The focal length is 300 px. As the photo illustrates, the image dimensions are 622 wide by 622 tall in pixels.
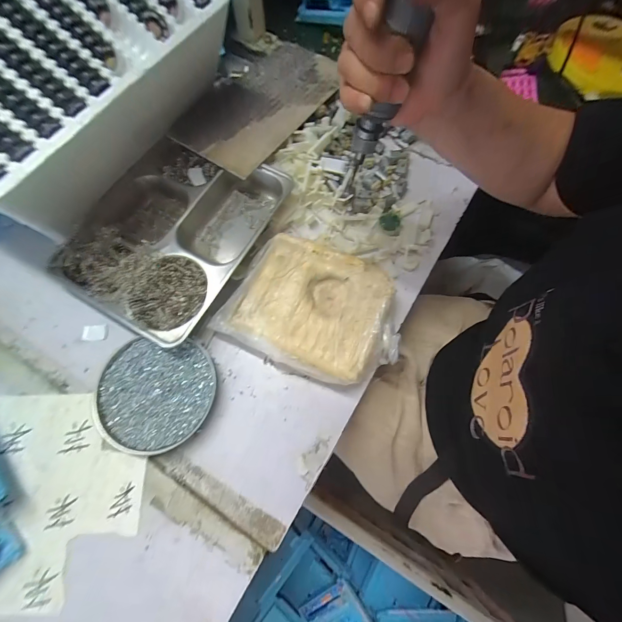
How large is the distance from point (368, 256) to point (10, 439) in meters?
0.493

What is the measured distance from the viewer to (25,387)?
1.184 feet

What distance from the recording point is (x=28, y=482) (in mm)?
329

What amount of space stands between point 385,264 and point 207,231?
0.262m

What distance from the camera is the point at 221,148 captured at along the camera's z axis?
0.433 m

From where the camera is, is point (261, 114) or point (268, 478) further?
point (261, 114)

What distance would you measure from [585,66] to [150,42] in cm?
71.0

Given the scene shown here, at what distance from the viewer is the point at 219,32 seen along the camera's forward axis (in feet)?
1.245

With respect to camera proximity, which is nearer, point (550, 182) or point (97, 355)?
point (550, 182)

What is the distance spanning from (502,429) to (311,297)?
0.242m

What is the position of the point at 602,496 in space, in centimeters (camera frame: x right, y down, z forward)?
(17.7, 11.3, 18.0)

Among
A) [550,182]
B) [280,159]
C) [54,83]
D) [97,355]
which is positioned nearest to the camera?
[54,83]

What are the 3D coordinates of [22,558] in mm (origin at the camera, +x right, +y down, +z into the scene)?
(-302, 259, 310)

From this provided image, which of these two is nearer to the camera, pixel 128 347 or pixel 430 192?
pixel 128 347

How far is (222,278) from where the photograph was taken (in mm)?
380

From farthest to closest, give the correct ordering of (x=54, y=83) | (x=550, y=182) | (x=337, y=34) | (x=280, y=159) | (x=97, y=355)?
(x=337, y=34), (x=280, y=159), (x=97, y=355), (x=550, y=182), (x=54, y=83)

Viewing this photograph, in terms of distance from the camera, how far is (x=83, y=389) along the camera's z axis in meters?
0.366

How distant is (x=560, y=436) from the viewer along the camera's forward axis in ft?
0.656

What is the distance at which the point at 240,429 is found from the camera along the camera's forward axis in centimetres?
35.6

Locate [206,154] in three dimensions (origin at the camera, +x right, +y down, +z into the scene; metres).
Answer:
(-0.152, -0.226, 0.429)

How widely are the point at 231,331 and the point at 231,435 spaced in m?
0.123

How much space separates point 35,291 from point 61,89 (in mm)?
262

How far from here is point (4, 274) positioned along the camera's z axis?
16.26 inches
